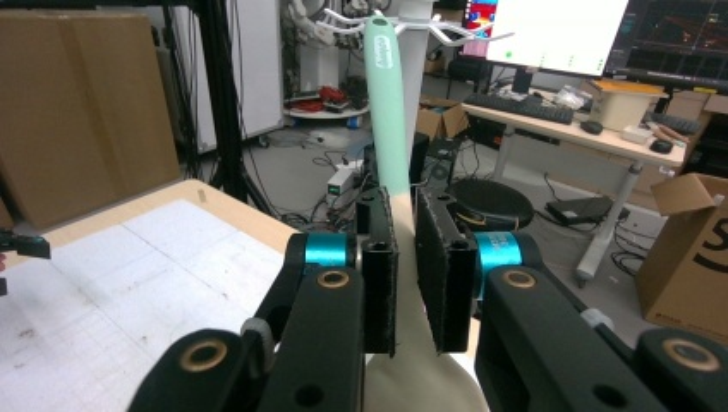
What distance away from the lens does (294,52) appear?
3.081m

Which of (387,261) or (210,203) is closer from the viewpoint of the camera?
(387,261)

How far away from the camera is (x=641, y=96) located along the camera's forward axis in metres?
1.337

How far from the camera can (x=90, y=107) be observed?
68.27 inches

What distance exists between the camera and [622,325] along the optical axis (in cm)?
142.2

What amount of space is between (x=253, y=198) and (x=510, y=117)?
3.770 feet

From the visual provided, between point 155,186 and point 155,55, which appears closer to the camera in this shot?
point 155,55

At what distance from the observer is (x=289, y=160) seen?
8.375 ft

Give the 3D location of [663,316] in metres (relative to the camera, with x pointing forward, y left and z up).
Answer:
(1.421, -1.152, -0.428)

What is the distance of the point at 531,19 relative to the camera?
1.482 m

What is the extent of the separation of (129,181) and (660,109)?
100.18 inches

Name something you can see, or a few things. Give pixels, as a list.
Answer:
- green handle (387,103)

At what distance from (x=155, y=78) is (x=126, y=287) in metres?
1.688

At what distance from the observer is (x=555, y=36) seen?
146.1cm

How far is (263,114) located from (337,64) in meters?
0.920

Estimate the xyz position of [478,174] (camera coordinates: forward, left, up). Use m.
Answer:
(2.556, -0.785, 0.213)

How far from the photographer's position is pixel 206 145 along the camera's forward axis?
2.290 m

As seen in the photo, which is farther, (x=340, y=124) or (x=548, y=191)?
(x=340, y=124)
